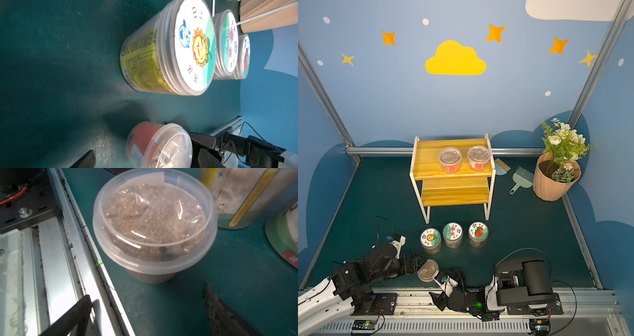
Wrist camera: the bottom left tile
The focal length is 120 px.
**Question:** In the approach direction, what's the distance between the fingertips and the rail @ 52,264? No need to be exact.
**Answer:** About 35 millimeters

**Question:** Exercise: find the lateral displacement from the fingertips to the rail @ 52,264. No need to be exact.
**Answer:** Left: 100 millimeters

**Question:** What vertical jog, in the end effector's frame, puts the fingertips in line with the rail @ 52,264? No need to be exact.
**Answer:** Up: 8 millimeters

